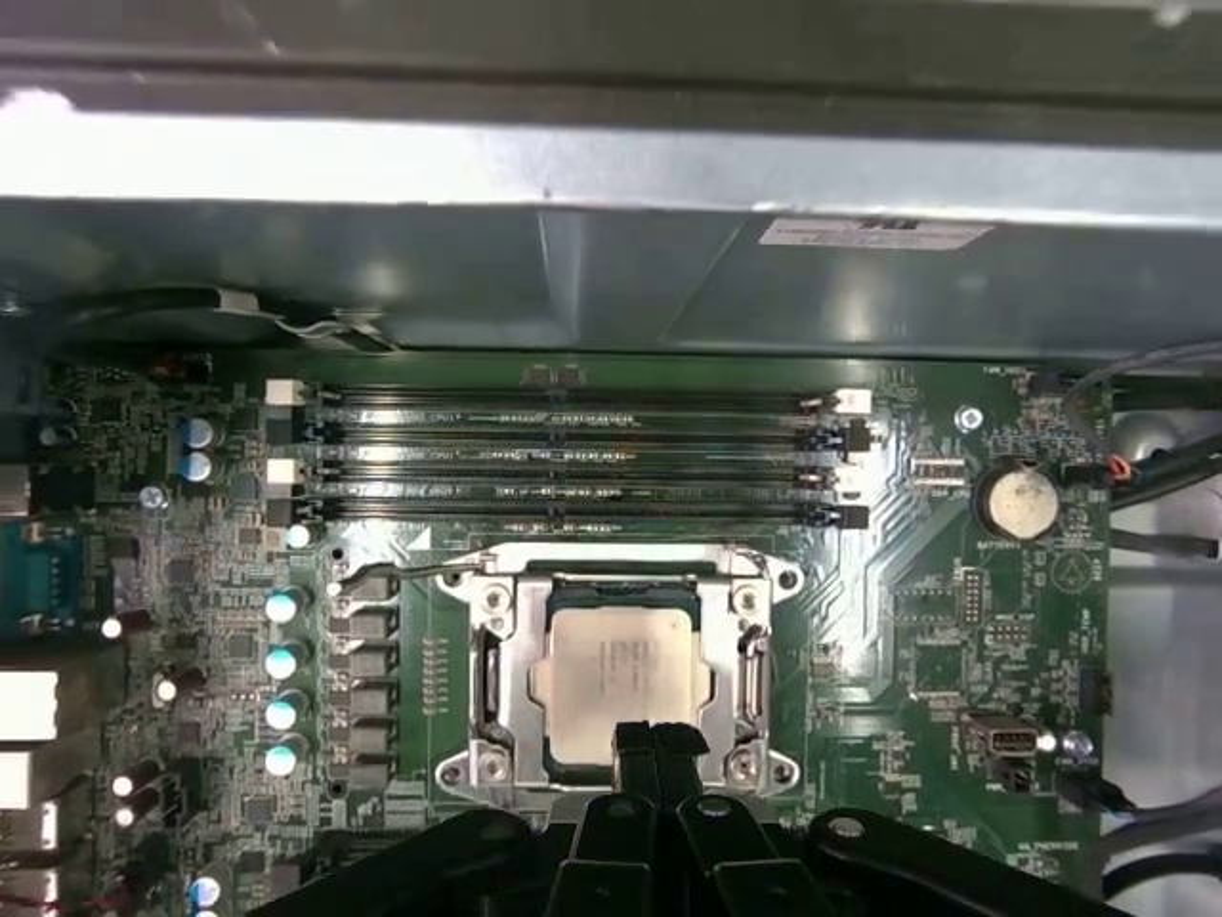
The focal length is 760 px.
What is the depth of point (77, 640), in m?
0.20
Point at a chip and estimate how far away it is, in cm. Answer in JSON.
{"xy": [623, 658], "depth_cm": 20.5}
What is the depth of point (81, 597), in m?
0.21
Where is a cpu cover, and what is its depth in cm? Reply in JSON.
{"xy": [615, 574], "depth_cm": 21.0}
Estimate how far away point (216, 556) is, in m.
0.21
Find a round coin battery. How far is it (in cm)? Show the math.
Pixel: (1014, 503)
Edges: (987, 472), (1046, 531)
Span in the image = √((1046 − 987)² + (531 − 472)²) = 83 px
True span ≈ 2.3 cm
Distance = focal length × true span / span in the image = 760 × 2.3 / 83 = 21.1 cm
